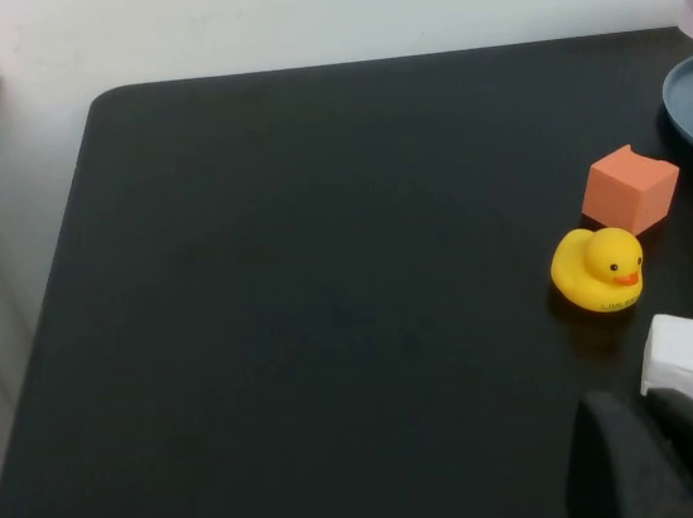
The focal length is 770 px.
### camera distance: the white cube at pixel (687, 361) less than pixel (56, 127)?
yes

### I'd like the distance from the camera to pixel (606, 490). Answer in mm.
97 millimeters

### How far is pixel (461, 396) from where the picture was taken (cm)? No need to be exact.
41 centimeters

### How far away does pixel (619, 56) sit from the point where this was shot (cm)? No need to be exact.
71 centimeters

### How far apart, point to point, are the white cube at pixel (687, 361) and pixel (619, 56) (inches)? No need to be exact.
16 inches

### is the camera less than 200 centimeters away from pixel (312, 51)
yes

